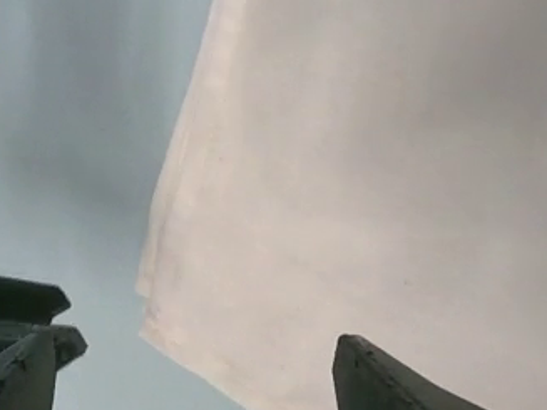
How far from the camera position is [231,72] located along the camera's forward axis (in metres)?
0.259

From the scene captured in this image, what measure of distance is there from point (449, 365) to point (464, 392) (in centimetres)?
1.1

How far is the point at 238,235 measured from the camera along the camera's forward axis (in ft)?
0.904

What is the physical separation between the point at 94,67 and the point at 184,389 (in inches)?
6.38

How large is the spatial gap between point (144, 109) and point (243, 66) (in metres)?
0.060

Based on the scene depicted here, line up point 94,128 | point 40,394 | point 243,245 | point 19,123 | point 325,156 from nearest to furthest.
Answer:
point 40,394 → point 325,156 → point 243,245 → point 94,128 → point 19,123

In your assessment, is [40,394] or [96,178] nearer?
[40,394]

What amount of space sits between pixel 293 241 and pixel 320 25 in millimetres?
80

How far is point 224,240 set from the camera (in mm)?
281

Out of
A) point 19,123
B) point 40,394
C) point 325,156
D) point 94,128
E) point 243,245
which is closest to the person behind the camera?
point 40,394

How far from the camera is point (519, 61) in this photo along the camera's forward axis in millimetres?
201

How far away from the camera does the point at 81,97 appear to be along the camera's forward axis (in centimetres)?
31.6

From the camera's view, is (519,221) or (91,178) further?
(91,178)

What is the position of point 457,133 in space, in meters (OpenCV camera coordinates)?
(0.057, -0.022, 0.215)

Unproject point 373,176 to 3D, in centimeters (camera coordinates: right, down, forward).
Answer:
(3.4, -0.9, 23.4)

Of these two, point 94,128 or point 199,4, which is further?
point 94,128

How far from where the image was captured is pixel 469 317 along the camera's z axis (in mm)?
225

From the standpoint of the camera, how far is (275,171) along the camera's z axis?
258mm

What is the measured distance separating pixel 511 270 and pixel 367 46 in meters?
0.086

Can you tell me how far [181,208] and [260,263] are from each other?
47 millimetres

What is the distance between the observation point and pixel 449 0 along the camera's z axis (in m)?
0.209

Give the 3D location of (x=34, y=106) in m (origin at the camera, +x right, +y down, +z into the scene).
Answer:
(-0.126, -0.052, 0.339)

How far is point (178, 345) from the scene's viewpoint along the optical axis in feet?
1.031
